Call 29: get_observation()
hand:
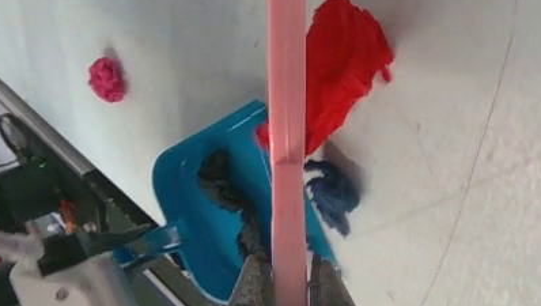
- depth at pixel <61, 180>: 25.6 in
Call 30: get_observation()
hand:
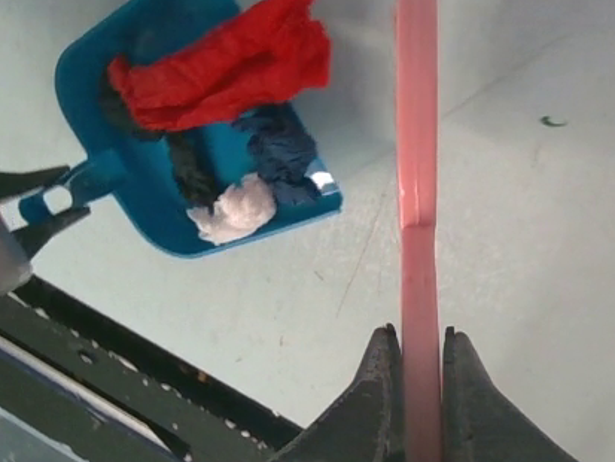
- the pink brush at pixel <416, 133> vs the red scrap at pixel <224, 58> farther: the red scrap
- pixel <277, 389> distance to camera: 16.9 in
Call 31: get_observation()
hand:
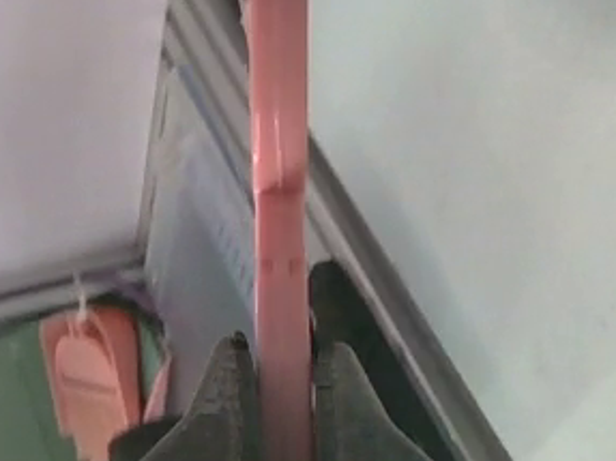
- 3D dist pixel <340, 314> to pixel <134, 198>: 12.7 in
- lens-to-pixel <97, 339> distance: 29.7 in
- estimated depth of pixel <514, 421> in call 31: 13.3 in
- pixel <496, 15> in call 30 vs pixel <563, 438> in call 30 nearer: pixel <496, 15> in call 30
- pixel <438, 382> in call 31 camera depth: 14.8 in
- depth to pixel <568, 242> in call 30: 11.8 in
